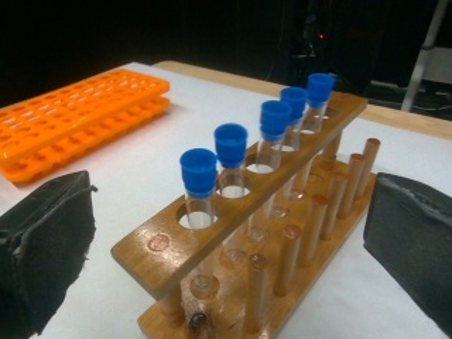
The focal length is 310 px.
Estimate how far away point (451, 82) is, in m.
1.393
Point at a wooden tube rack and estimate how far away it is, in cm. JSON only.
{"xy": [158, 252], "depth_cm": 14.4}
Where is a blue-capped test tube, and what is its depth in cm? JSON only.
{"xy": [198, 158], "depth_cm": 13.8}
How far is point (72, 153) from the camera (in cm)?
35.9
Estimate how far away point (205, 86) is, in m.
0.540
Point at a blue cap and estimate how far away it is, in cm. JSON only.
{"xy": [229, 132], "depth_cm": 15.2}
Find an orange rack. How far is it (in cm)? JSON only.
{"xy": [36, 134], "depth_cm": 34.0}
